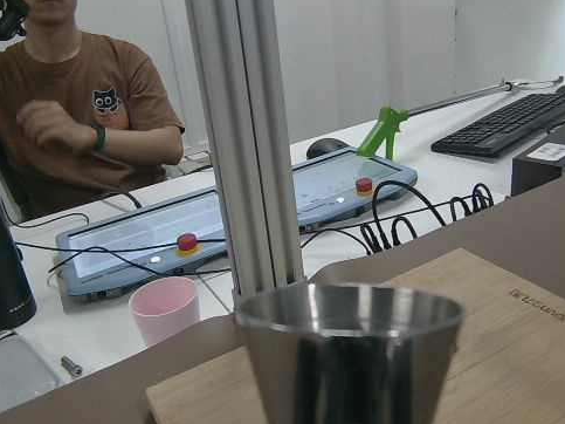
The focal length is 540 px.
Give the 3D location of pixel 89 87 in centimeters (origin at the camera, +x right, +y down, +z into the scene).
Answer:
(-46.8, -30.3, 133.1)

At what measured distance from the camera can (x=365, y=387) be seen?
0.144 m

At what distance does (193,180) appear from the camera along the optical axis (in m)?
1.145

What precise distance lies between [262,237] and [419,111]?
0.789 m

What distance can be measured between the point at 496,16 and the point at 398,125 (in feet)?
5.067

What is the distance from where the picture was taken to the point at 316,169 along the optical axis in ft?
3.458

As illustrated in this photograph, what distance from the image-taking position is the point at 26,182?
138.1 centimetres

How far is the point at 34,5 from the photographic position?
1.183m

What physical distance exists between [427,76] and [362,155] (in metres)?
1.491

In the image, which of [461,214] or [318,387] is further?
[461,214]

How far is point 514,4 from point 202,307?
86.61 inches

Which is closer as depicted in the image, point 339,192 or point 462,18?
point 339,192

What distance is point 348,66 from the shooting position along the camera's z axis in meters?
2.731

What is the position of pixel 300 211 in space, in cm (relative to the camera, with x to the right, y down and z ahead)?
(2.9, -0.1, 89.1)

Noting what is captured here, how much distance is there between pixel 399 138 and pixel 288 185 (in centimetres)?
82.7

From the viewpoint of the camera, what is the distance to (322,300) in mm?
194

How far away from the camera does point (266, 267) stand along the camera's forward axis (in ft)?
1.593

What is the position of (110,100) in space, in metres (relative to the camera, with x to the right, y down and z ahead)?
(-0.426, -0.277, 1.360)

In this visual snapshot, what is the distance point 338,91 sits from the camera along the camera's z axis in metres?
2.855

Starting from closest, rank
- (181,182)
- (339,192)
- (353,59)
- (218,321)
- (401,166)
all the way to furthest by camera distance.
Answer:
(218,321) → (339,192) → (401,166) → (181,182) → (353,59)

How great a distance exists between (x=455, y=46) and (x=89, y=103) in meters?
1.542

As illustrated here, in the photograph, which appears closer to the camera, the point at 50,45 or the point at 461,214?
the point at 461,214

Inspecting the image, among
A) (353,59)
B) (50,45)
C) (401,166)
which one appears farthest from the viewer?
(353,59)
